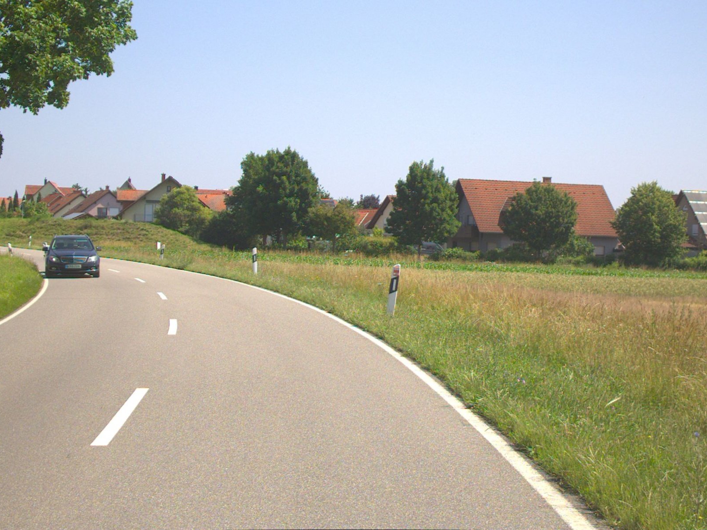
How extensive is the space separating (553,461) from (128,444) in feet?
10.2

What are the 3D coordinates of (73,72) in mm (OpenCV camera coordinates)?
(-7152, -4890, 38554)

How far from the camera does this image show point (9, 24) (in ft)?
122

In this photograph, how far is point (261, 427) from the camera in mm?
11907

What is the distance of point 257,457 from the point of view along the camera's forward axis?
33.9 feet

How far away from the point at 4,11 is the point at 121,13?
3110 mm

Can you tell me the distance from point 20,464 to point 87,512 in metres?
1.94

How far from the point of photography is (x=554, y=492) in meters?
9.05

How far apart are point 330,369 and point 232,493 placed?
26.0 feet

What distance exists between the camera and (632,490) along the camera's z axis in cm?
816

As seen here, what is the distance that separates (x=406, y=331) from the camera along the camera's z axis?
21.0m

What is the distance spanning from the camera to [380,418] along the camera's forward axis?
12.5 m

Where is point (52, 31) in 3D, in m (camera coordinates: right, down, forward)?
(-7.50, -5.78, 37.65)

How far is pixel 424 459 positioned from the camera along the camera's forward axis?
10.5 meters

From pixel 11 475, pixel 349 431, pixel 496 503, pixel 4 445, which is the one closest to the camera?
pixel 496 503

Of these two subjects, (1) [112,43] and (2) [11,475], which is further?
(1) [112,43]

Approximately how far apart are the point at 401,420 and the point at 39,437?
294cm

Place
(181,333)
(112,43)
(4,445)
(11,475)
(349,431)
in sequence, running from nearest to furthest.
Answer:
(11,475), (4,445), (349,431), (181,333), (112,43)

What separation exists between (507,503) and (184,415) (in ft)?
15.1

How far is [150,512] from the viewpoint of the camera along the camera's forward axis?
8270 millimetres

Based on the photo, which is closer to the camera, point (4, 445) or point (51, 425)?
point (4, 445)

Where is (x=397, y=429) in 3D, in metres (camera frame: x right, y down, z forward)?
(0.34, 1.28, 11.82)

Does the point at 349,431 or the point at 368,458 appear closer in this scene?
the point at 368,458
